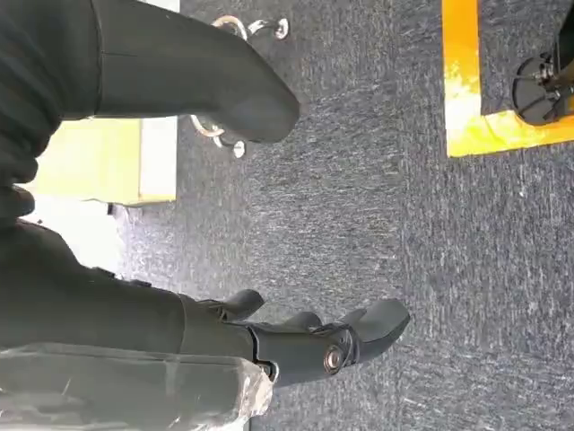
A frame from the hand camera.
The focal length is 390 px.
Query: Relative to the camera, is the point at (468,404) farther off than the point at (358,190)? Answer yes or no.
Result: no
Query: what is distance of the point at (314,40) to the camera
[cm]
Result: 83.4
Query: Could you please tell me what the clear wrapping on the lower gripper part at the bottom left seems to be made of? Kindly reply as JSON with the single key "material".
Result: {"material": "plastic"}
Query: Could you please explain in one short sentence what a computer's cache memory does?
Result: It keeps frequently used data close to the processor so that it can be accessed quickly.
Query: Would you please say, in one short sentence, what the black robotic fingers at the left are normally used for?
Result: They are normally used for gripping and handling objects.
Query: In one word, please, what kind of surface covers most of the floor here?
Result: Carpet
Query: How much distance separates the camera from the grey carpet at pixel (504,270) (cm)?
Result: 54.7
Query: need distance the grey carpet at pixel (504,270) to the point at (468,404)
[cm]
Result: 21.7
